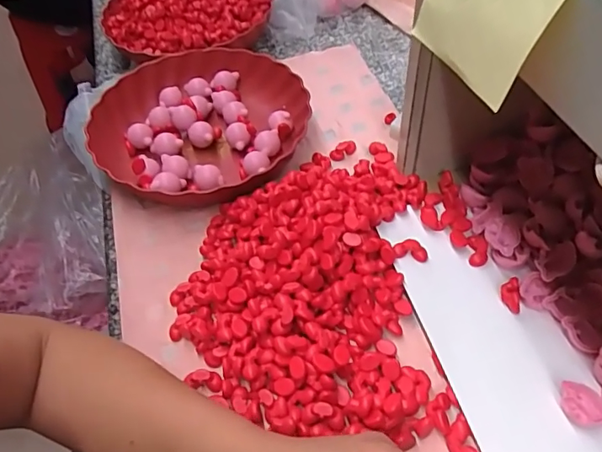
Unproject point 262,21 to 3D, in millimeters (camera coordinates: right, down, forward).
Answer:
(-54, -282, 678)

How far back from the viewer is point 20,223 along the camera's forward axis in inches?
50.59

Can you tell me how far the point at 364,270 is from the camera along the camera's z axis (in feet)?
1.402

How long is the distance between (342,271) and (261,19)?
0.427m

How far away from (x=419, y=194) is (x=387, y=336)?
0.485ft

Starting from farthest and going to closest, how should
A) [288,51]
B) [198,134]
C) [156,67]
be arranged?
1. [288,51]
2. [156,67]
3. [198,134]

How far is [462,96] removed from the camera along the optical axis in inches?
16.66

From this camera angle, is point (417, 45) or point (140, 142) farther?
point (140, 142)

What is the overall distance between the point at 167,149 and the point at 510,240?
37.0 cm

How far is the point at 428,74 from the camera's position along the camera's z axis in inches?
15.55

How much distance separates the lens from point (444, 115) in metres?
0.442

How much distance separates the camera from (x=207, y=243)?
47.4 centimetres

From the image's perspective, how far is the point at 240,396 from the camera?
0.380m

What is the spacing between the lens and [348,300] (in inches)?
16.55

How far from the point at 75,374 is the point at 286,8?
1.959ft

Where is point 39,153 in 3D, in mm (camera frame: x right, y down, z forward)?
(-700, -194, 1296)

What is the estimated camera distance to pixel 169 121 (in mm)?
585

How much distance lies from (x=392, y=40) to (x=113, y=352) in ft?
1.830

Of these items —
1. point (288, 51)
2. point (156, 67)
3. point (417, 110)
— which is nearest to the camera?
point (417, 110)

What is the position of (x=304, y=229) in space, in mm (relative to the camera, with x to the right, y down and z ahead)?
(3, 4, 430)

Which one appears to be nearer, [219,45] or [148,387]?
[148,387]

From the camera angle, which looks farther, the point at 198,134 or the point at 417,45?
the point at 198,134

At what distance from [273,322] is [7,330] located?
19.5cm
